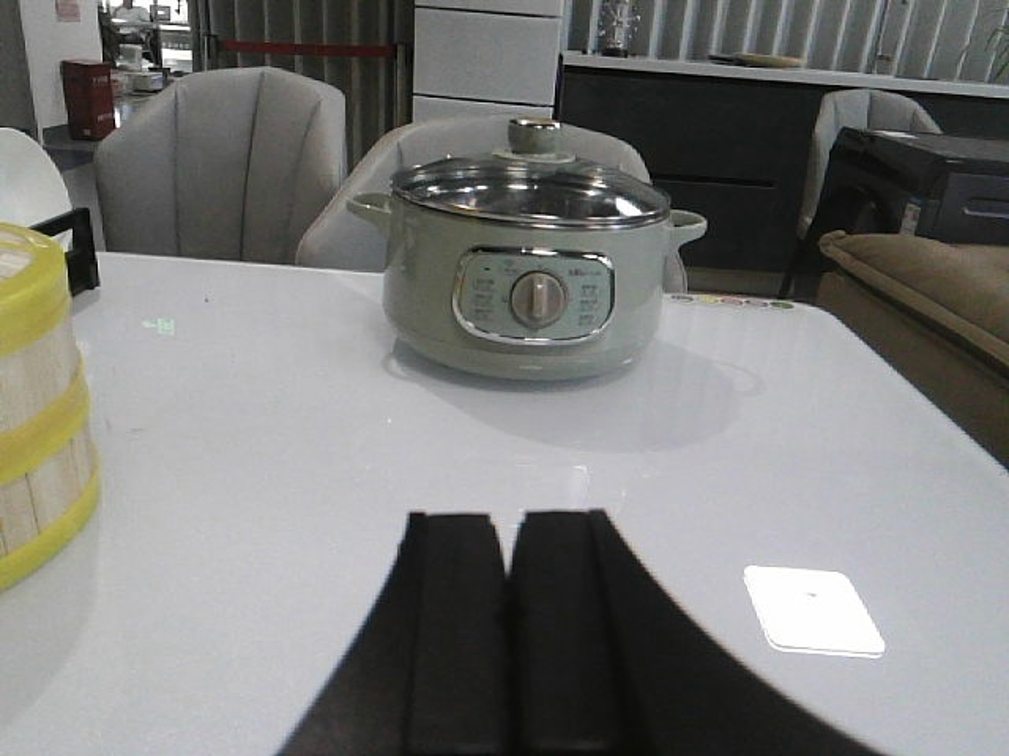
Q1. Looking at the pot, how wide is it?
1: 5.0 inches 2: 18.1 inches 3: 9.6 inches 4: 34.2 inches
A1. 3

Q2. Of the baskets and the pot, which is a longer way from the camera?
1: the baskets 2: the pot
A2. 2

Q3. Could you tell me how far apart the baskets near x=40, y=410 and the pot near x=530, y=268 really are?
1: 12.5 inches 2: 4.1 inches 3: 7.1 inches
A3. 1

